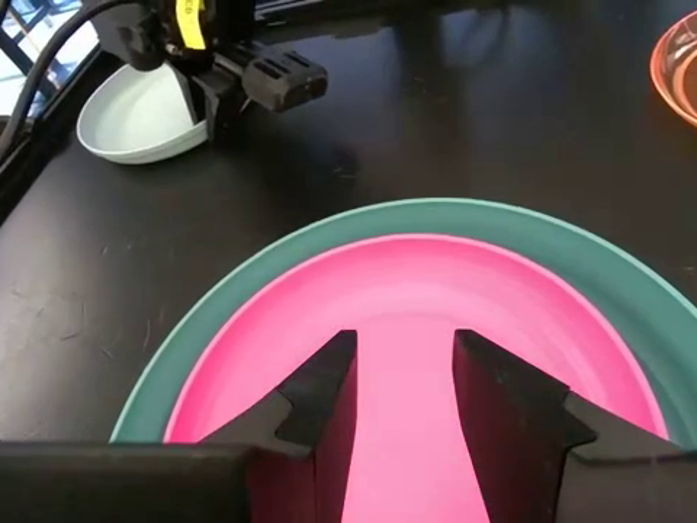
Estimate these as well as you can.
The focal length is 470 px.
Operator: Of the surface at (25, 215) and the surface at (76, 259), which sits deeper in the scene?
(A) the surface at (25, 215)
(B) the surface at (76, 259)
Robot: A
Operator: If you stretched a string from the surface at (500, 324) straight to the surface at (100, 215), how long would it be?
(A) 54.0 centimeters
(B) 33.0 centimeters
(C) 12.4 centimeters
(D) 20.2 centimeters
Robot: B
Operator: Going by depth from the camera, is the surface at (651, 365) the nearer one relative to the surface at (500, 324)?
(A) No
(B) Yes
Robot: B
Operator: From where this photo was taken, how far away is the surface at (131, 98)?
(A) 48.7 centimeters
(B) 102.0 centimeters
Robot: A
